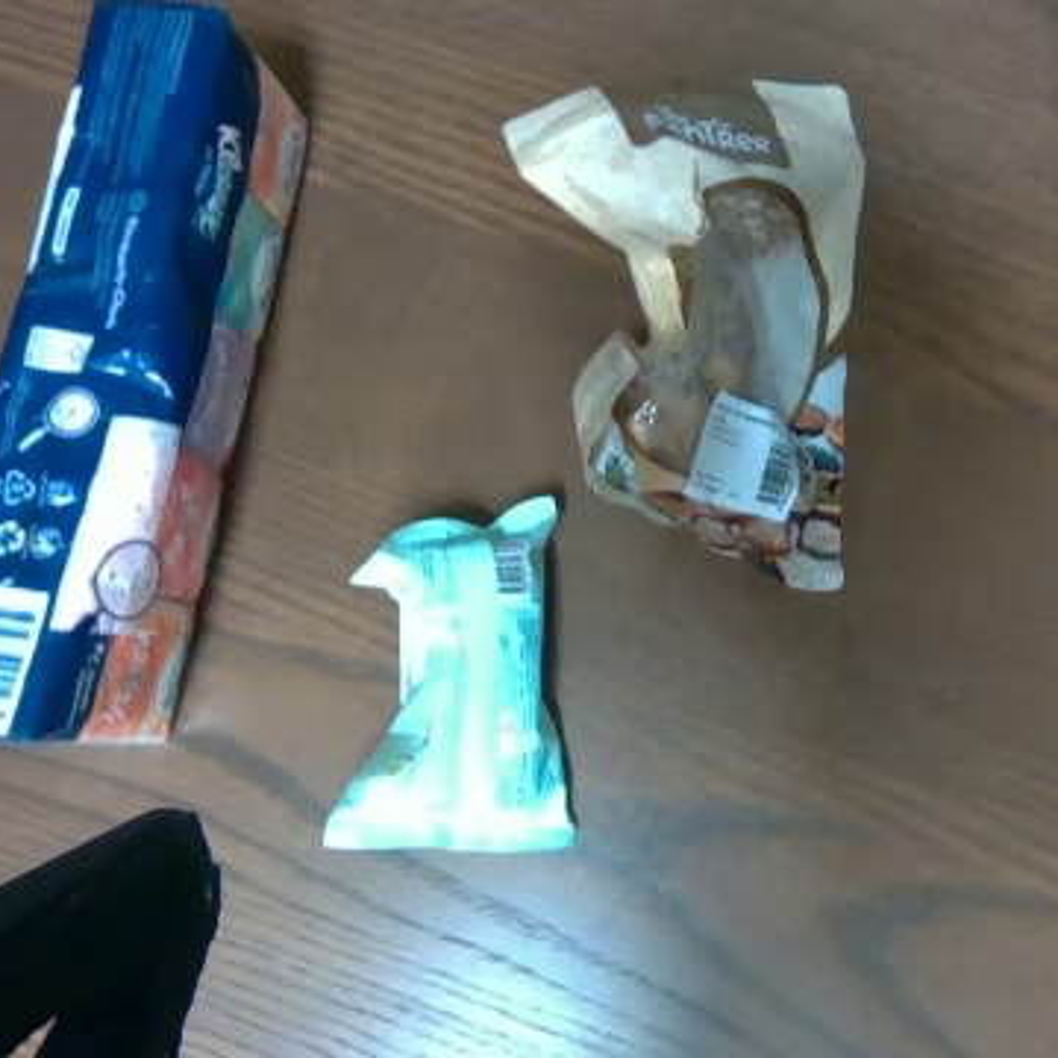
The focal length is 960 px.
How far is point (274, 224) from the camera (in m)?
0.387
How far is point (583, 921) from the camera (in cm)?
35.6
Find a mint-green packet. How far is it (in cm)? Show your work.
Pixel: (459, 789)
Endpoints: (448, 518), (448, 847)
Apparent span = 847 - 518 = 329 px
Actual span: about 11.8 cm
Depth = focal length * actual span / apparent span = 960 * 11.8 / 329 = 34.4 cm
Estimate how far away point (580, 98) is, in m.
0.393
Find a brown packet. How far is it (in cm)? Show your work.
Pixel: (706, 177)
Endpoints: (683, 95), (683, 521)
Apparent span = 521 - 95 = 426 px
Actual span: about 17.3 cm
Depth = focal length * actual span / apparent span = 960 * 17.3 / 426 = 39.0 cm
